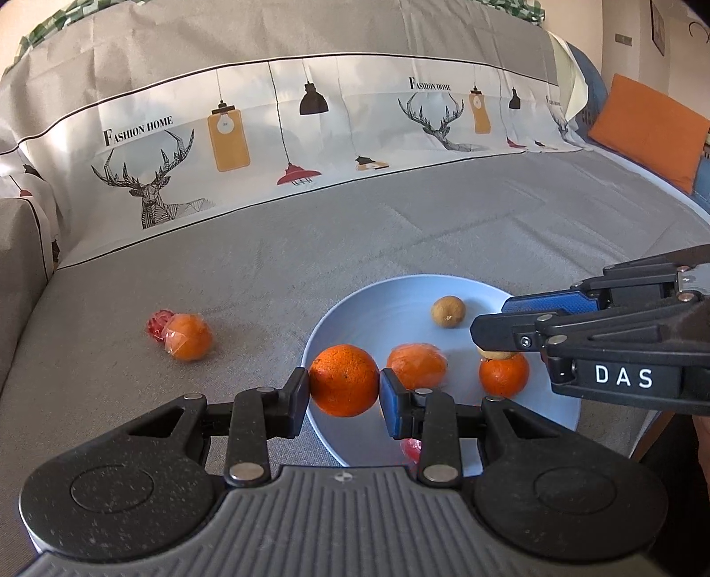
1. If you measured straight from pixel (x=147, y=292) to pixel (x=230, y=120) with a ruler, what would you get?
The distance is about 34.6 cm.
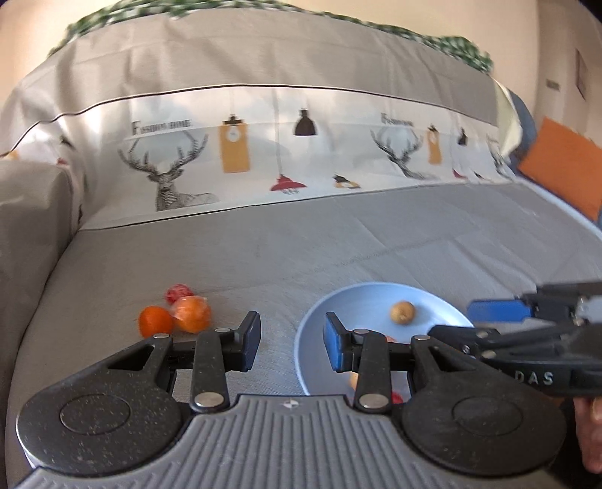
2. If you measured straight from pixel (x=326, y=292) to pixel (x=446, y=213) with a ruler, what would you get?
The distance is about 38.2 cm.
